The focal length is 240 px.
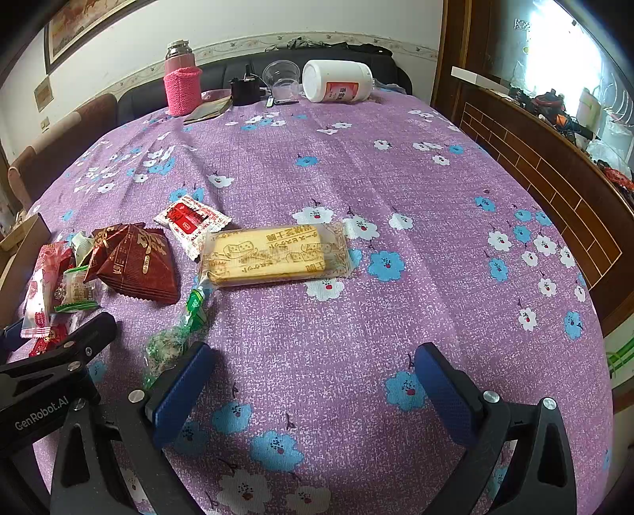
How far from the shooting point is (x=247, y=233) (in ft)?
0.47

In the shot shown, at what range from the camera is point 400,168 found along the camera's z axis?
21.0 cm

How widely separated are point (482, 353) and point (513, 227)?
0.457 feet

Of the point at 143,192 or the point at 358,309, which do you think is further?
the point at 143,192

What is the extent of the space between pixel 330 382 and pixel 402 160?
221 millimetres

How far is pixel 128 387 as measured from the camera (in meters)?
0.10

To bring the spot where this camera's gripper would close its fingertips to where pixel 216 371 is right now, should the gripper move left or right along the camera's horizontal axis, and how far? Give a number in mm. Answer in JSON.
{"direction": "left", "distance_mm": 48}

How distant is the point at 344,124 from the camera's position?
283 mm

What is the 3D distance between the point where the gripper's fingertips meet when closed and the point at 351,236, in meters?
0.07

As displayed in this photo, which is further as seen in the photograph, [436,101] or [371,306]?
[436,101]

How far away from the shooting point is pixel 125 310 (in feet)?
0.41

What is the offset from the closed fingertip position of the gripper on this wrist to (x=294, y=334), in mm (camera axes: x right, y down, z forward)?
(-10, -6, -10)

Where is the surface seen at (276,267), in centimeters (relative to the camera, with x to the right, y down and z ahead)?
(-2.0, -0.3, 13.1)

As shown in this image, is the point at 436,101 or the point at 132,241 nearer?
the point at 132,241

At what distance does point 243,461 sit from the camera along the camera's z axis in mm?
80

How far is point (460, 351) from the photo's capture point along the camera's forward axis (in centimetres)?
11.0

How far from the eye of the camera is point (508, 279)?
137mm

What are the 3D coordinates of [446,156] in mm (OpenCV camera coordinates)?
(156, -138, 231)

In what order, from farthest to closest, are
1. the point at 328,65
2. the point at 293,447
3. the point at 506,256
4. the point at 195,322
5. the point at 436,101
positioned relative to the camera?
the point at 436,101 → the point at 328,65 → the point at 506,256 → the point at 195,322 → the point at 293,447

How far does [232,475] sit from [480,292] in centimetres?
17.3

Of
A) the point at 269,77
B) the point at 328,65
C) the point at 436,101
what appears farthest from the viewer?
the point at 436,101

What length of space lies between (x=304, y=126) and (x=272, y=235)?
0.22 m

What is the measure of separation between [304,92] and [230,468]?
1.674ft

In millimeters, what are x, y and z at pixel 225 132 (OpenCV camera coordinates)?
(-122, -197, 282)

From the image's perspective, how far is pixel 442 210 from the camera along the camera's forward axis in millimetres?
177

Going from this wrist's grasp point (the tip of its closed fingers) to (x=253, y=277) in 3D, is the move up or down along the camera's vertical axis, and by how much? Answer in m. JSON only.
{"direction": "up", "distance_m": 0.034}

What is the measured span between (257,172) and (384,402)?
0.680 feet
